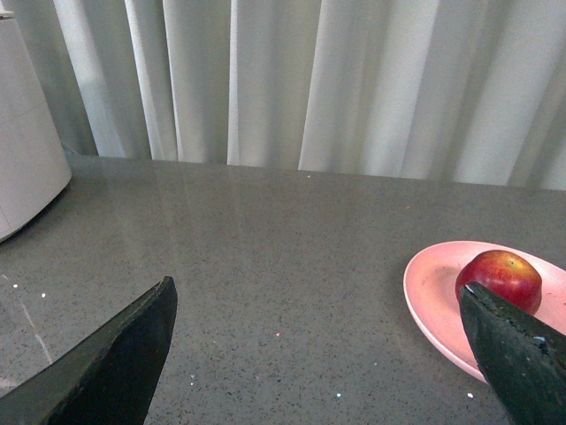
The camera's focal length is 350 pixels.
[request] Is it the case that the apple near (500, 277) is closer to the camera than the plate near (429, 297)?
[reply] yep
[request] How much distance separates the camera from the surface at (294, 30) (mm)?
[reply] 612 millimetres
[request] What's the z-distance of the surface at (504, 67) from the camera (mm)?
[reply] 585 millimetres
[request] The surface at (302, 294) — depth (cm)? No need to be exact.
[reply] 43 centimetres
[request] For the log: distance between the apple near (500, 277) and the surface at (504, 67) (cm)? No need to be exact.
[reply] 41 centimetres
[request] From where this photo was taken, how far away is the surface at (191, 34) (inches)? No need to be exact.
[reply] 24 inches
